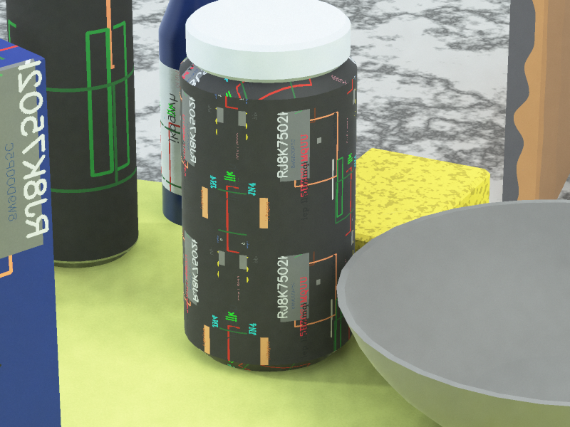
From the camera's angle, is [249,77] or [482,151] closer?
[249,77]

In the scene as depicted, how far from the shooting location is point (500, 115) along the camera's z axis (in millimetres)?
3207

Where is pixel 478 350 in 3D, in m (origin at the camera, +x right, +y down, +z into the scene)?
(0.077, 0.054, 0.925)

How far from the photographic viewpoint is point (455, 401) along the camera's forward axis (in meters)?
0.812

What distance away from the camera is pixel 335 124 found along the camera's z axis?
2.904 ft

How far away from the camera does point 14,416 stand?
75.3 centimetres

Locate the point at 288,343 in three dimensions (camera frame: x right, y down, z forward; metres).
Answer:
(0.002, 0.051, 0.911)

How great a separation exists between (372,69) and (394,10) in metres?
0.268

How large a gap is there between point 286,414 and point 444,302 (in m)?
0.086

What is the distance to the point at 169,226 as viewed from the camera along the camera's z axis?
105.0 cm

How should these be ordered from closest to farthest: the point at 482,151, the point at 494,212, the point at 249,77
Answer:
1. the point at 249,77
2. the point at 494,212
3. the point at 482,151

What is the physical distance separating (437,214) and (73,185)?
0.160 m

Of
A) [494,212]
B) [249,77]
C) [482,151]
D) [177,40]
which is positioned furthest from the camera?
[482,151]

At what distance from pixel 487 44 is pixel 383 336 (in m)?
2.611

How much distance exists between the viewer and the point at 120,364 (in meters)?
0.928

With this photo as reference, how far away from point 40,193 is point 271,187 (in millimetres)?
167

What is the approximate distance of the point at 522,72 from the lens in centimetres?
271.3

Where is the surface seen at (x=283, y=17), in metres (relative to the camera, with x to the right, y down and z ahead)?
(-0.001, -0.075, 0.894)

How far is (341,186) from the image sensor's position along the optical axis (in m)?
0.899

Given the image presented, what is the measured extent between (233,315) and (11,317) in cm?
18.2

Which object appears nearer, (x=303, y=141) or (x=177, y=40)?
(x=303, y=141)

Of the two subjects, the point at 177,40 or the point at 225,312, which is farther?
the point at 177,40

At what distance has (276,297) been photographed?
2.959 feet
